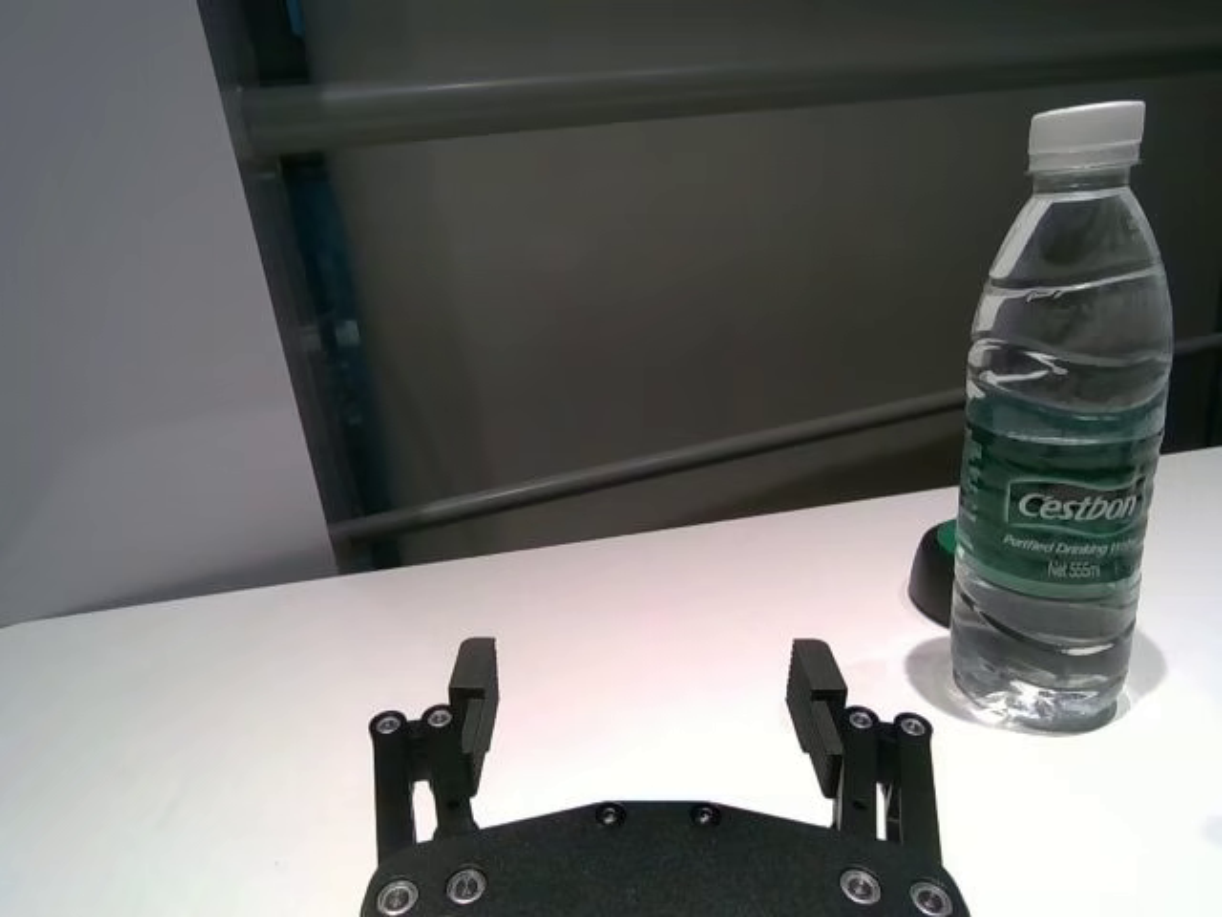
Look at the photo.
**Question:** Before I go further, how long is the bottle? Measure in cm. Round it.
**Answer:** ~22 cm

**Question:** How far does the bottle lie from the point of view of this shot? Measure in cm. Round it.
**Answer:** ~25 cm

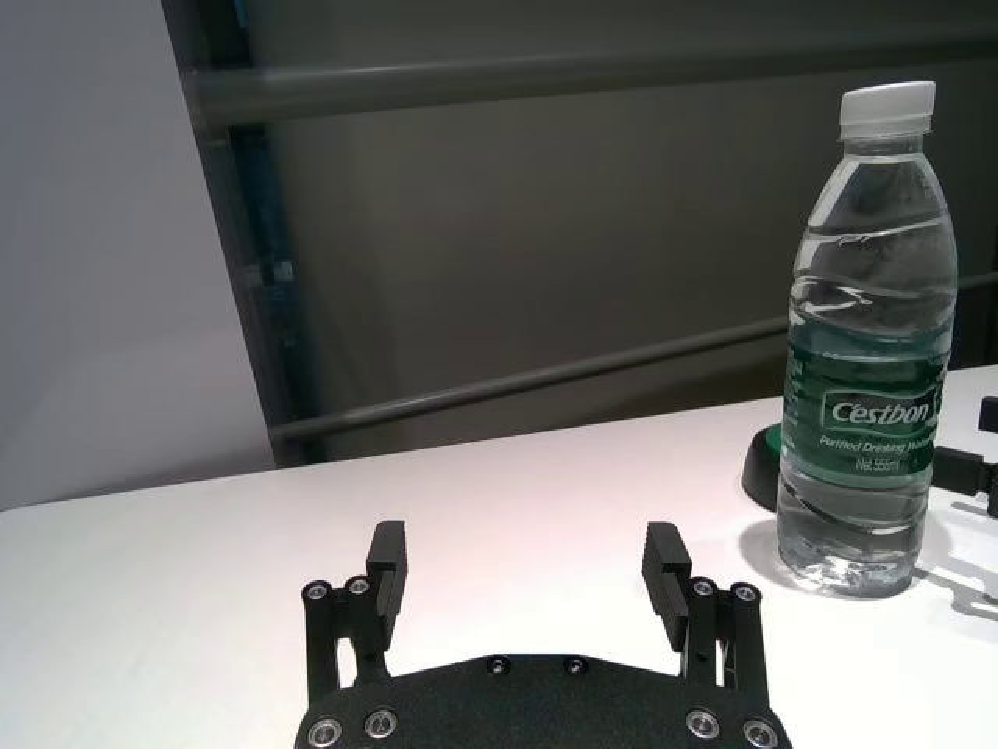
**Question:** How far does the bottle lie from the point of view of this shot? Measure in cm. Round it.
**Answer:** ~25 cm

